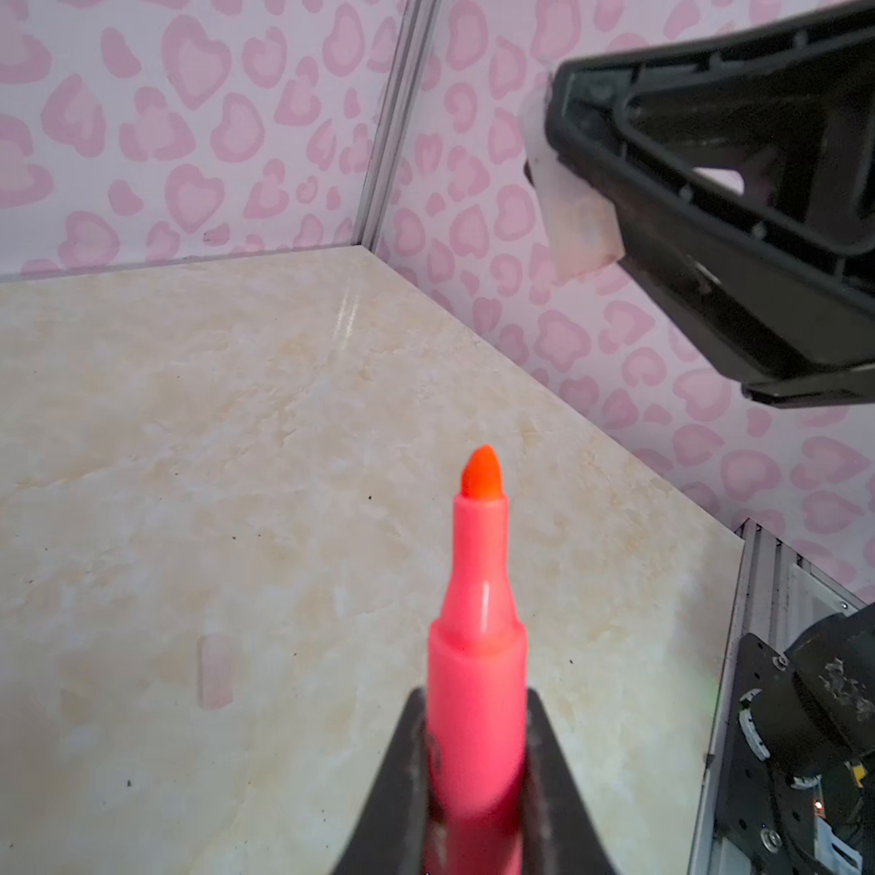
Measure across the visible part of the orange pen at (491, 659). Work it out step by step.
True size ≈ 1.4 cm
Edge pixels: (429, 659), (526, 660)
Size in pixels = √((526 - 429)² + (660 - 659)²) = 97 px
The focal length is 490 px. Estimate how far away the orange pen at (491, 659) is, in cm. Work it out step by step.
Depth = focal length × true size / size in pixels = 490 × 1.4 / 97 = 7.1 cm
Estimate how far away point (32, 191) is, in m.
0.46
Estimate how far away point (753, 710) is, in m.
0.40
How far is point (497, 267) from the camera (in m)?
0.76
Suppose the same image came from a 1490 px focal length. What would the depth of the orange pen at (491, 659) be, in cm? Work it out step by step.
Depth = focal length × true size / size in pixels = 1490 × 1.4 / 97 = 21.5 cm
